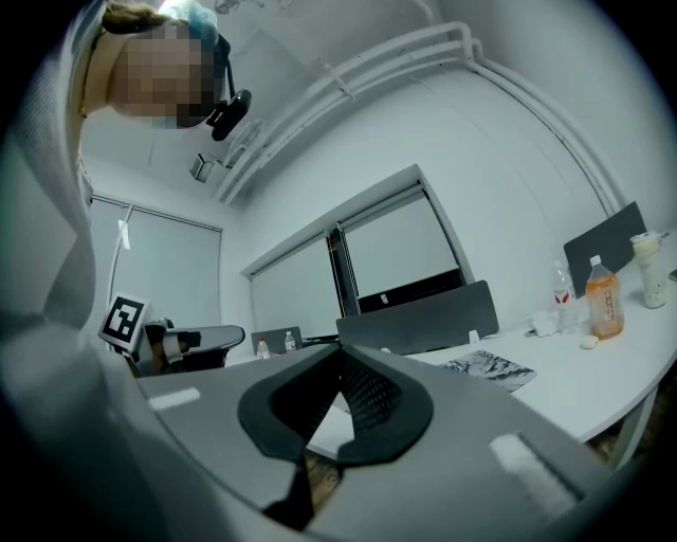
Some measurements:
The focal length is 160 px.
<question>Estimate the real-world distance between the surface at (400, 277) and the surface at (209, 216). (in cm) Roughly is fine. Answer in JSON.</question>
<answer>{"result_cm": 232}</answer>
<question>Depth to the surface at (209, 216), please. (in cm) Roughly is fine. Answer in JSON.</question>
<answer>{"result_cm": 167}</answer>
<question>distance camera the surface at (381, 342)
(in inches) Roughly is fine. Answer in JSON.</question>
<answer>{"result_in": 29}</answer>
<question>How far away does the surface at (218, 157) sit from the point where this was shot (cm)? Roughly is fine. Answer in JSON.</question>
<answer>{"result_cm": 169}</answer>
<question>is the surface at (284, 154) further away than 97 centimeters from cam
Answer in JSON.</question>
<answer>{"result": true}</answer>
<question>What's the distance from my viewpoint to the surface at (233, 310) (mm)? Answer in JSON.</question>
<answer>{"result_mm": 1580}</answer>
